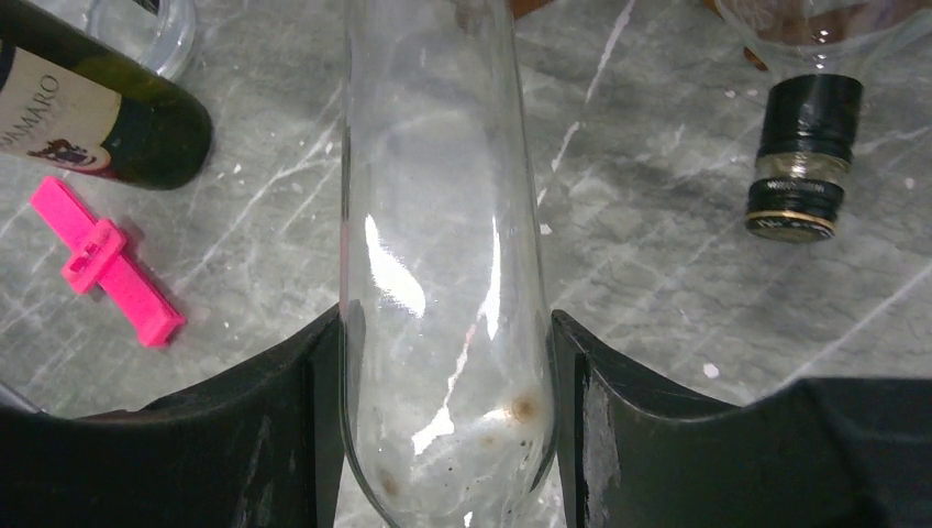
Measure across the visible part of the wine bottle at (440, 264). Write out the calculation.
Physical span ≈ 5.4 cm
Edges: (341, 264), (540, 264)
Span in the image = 540 − 341 = 199 px
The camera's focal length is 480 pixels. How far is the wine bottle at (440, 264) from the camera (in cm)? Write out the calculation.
Distance = focal length × physical span / span in the image = 480 × 5.4 / 199 = 13.0 cm
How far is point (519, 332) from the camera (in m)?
0.120
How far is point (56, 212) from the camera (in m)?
0.337
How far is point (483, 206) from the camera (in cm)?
12.5
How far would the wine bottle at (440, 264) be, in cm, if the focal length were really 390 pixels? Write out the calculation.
Distance = focal length × physical span / span in the image = 390 × 5.4 / 199 = 10.6 cm
